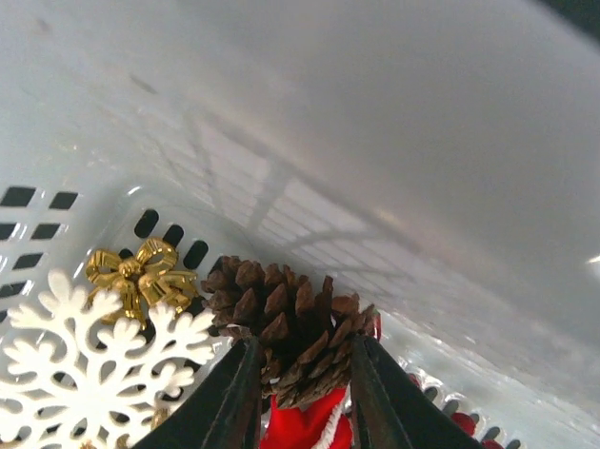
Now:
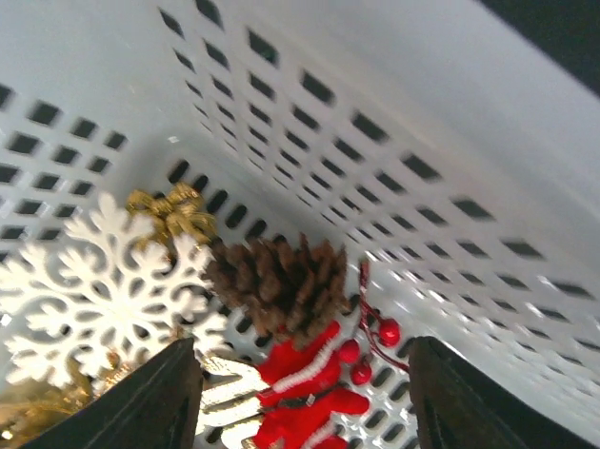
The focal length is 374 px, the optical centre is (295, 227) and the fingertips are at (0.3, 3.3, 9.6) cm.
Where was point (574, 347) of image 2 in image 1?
out of view
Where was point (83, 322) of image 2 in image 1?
[45, 418]
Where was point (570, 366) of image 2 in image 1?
out of view
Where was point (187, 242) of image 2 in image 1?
[164, 314]
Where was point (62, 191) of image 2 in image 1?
[4, 271]
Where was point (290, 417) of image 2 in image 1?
out of view
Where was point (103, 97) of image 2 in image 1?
[38, 157]
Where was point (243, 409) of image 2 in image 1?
out of view
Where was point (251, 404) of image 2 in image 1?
out of view
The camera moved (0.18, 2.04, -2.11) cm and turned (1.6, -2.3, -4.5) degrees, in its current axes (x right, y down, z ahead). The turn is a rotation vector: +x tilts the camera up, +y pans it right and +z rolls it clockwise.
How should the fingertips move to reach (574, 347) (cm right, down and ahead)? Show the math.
Match in image 1: out of view, so can't triangulate
Depth ≈ 8.2 cm
Right of the camera = (x - centre x) · depth / focal length = (574 - 295) · 8.2 / 374 = 6.1 cm
Down from the camera = (y - centre y) · depth / focal length = (347 - 227) · 8.2 / 374 = 2.6 cm
From the fingertips = (right, down, depth) - fingertips = (6.1, 2.6, 8.2) - (0.3, 3.3, 9.6) = (5.8, -0.7, -1.4) cm
If I closed now, would that point be between the fingertips? no
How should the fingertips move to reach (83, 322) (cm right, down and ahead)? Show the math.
Match in image 1: (45, 418)
Lens distortion: small
Corrected for the turn = (45, 418) rotated by (-1.6, 2.3, 4.5) degrees = (49, 407)
Disparity in y = 407 - 322 = 85 px
Pixels from centre = 407 - 227 = 180 px
Depth = (focal length · move down - pixels from centre · move ahead) / disparity = (374 · 2.04 - 180 · (-2.11)) / 85 = (762.96 - (-379.8)) / 85 = 1142.76 / 85 = 13.4 cm
Right of the camera = (x - centre x) · depth / focal length = (83 - 295) · 13.4 / 374 = -7.6 cm
Down from the camera = (y - centre y) · depth / focal length = (322 - 227) · 13.4 / 374 = 3.4 cm
From the fingertips = (right, down, depth) - fingertips = (-7.6, 3.4, 13.4) - (0.3, 3.3, 9.6) = (-7.9, 0.1, 3.8) cm
If I closed now, would that point be between the fingertips? no
